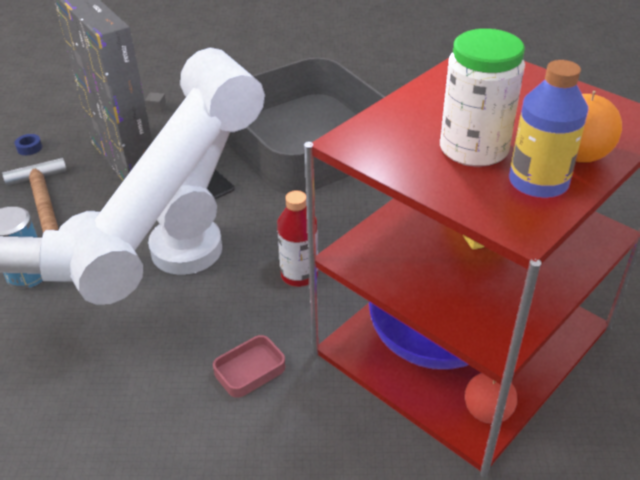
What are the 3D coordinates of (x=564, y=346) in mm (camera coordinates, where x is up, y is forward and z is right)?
(-152, 1066, 350)

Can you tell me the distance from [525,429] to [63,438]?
0.607 metres

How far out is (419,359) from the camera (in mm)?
981

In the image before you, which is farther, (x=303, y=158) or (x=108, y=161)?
(x=108, y=161)

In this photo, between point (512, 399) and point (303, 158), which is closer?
point (512, 399)

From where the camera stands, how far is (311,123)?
1.530 m

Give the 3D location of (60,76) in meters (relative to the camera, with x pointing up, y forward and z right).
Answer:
(0.373, 1.699, -0.592)

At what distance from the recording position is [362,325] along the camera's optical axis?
1.102 meters

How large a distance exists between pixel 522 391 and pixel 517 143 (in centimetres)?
40.4

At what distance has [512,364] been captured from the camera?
2.560ft

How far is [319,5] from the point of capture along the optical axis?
6.428 ft

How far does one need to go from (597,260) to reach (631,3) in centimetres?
126.8

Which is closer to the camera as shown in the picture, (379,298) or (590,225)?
(379,298)

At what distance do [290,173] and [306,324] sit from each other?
12.68 inches

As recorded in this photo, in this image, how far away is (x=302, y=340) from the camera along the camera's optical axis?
3.606 feet

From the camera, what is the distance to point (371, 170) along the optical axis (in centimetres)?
80.0

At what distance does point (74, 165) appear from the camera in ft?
4.720
